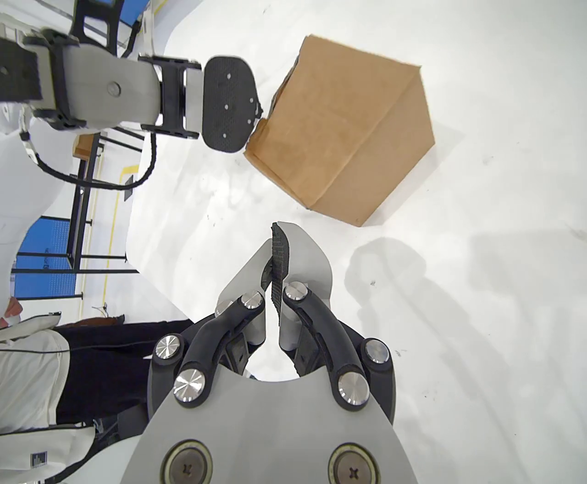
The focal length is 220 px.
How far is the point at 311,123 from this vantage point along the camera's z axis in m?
0.129

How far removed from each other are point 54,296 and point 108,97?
4.993m

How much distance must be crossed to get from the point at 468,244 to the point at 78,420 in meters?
1.000

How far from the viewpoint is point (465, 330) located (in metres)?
0.140

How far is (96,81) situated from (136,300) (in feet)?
8.128

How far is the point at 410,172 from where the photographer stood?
17.1cm

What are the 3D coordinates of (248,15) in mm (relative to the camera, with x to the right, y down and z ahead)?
(-60, -337, 316)

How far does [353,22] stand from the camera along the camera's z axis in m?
0.206

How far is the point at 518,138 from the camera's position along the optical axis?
0.130m

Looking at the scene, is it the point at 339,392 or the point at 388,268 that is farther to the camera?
the point at 388,268

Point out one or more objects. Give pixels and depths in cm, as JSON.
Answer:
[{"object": "carton", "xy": [339, 137], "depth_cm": 11.9}]

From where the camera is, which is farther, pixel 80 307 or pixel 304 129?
pixel 80 307

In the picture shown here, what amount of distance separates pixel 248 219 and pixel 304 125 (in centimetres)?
17.2

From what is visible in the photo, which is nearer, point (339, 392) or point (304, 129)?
point (339, 392)

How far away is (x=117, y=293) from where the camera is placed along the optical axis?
242.4cm

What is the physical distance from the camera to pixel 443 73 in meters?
0.159

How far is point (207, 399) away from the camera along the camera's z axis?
53mm

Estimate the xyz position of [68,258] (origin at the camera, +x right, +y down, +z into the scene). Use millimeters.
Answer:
(-1228, 131, 1176)
